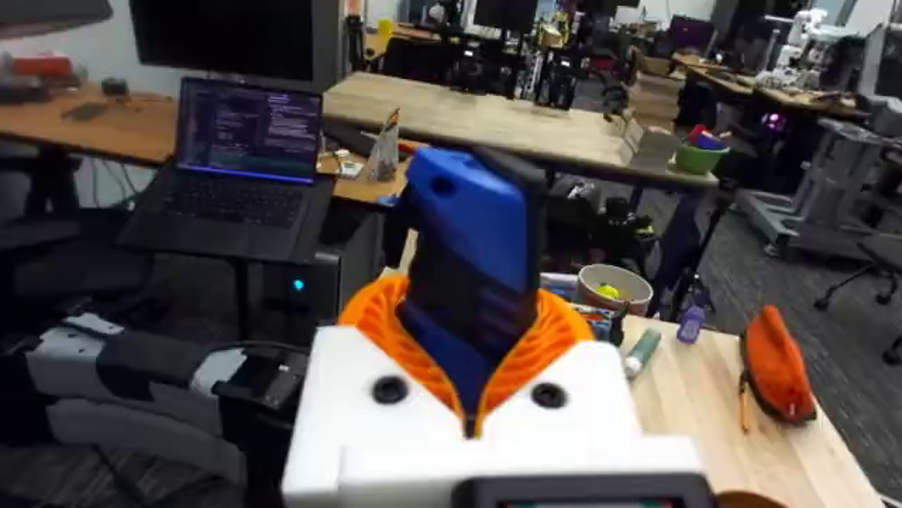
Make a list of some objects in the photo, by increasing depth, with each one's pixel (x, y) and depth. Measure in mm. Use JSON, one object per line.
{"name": "orange pouch", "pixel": [774, 363], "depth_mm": 807}
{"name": "green marker", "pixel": [634, 361], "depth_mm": 816}
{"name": "purple bottle", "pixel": [692, 321], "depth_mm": 913}
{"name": "white bowl", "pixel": [636, 292], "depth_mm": 1046}
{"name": "black laptop", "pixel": [240, 181], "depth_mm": 1125}
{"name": "black monitor", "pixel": [240, 130], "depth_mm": 1131}
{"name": "black computer tower", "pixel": [348, 256], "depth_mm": 1614}
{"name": "black monitor", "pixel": [267, 38], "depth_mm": 1797}
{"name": "green bowl", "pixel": [688, 158], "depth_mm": 2146}
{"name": "black monitor", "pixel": [844, 58], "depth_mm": 4226}
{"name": "black monitor", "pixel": [756, 34], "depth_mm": 5668}
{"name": "black monitor", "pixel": [684, 31], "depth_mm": 6054}

